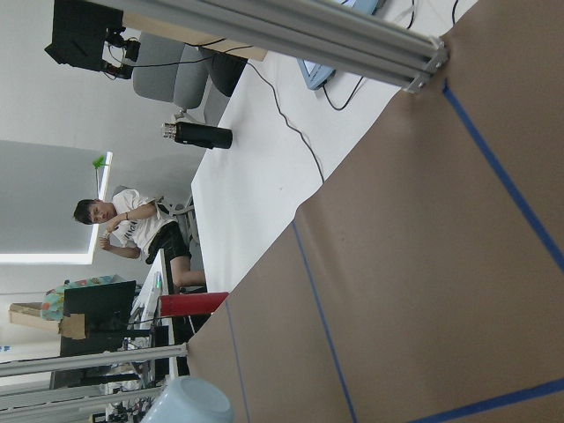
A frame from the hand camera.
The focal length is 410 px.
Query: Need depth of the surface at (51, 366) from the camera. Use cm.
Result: 115.0
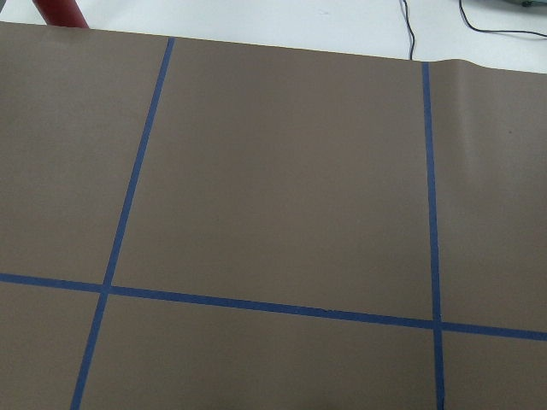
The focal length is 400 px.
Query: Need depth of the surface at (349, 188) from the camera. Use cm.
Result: 53.7
